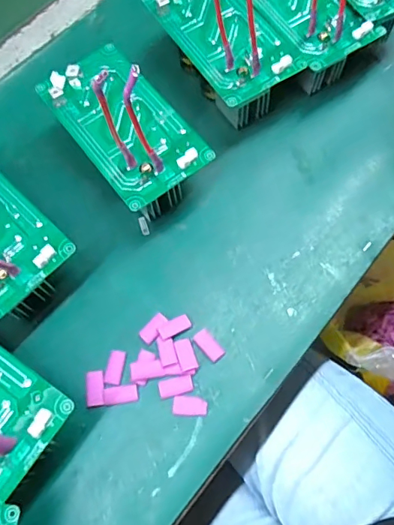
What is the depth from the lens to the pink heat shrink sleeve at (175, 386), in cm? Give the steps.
Edges: (158, 390), (193, 382)
Real span across the view: about 2.6 cm
Span in the image = sqrt((193 - 158)^2 + (390 - 382)^2) = 36 px
Focal length: about 460 px
Depth = focal length * real span / span in the image = 460 * 2.6 / 36 = 33.2 cm
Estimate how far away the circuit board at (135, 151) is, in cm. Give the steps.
Edges: (72, 63), (177, 204)
Real span across the view: about 15.1 cm
Span in the image = sqrt((177 - 72)^2 + (204 - 63)^2) = 176 px
Depth = focal length * real span / span in the image = 460 * 15.1 / 176 = 39.5 cm
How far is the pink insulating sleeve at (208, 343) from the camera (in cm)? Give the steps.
Edges: (197, 332), (220, 358)
Real span across the view: about 2.7 cm
Span in the image = sqrt((220 - 197)^2 + (358 - 332)^2) = 35 px
Depth = focal length * real span / span in the image = 460 * 2.7 / 35 = 35.5 cm
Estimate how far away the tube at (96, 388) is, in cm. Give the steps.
Edges: (94, 370), (96, 407)
Real span across the view: about 2.8 cm
Span in the image = sqrt((96 - 94)^2 + (407 - 370)^2) = 37 px
Depth = focal length * real span / span in the image = 460 * 2.8 / 37 = 34.8 cm
